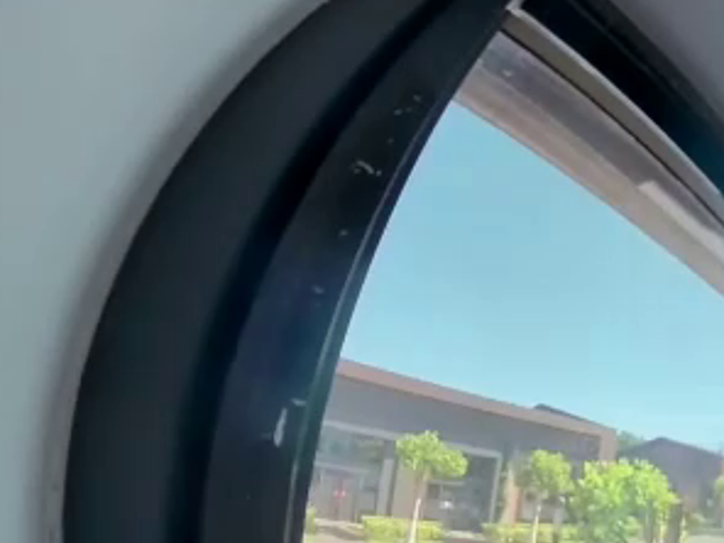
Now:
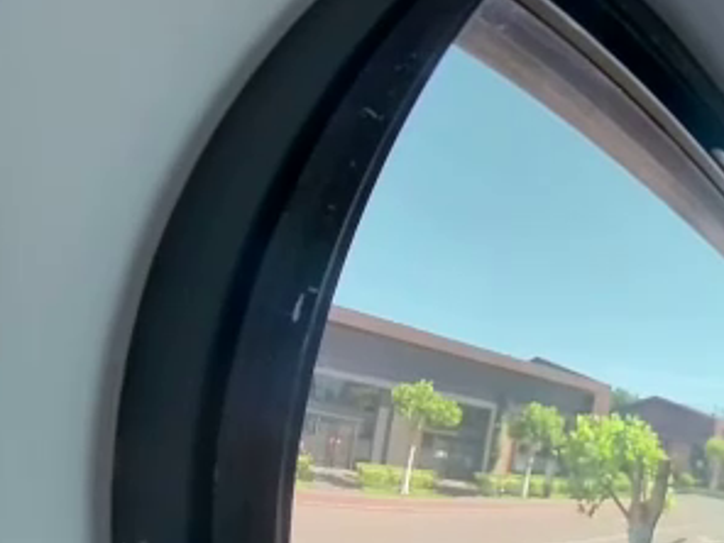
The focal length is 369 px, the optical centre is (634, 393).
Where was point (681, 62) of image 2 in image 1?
[698, 96]
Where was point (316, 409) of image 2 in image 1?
[321, 461]
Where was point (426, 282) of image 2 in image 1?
[434, 327]
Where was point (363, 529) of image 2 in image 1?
out of view
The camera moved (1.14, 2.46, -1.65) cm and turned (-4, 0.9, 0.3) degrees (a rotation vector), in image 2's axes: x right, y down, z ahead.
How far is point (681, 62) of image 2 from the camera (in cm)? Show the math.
Same point in image 1: (698, 96)
Lens distortion: too large to triangulate
Estimated depth ≈ 34.9 cm
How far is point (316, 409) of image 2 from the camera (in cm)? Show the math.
Same point in image 1: (321, 461)
Lens distortion: too large to triangulate
Estimated depth ≈ 23.9 cm
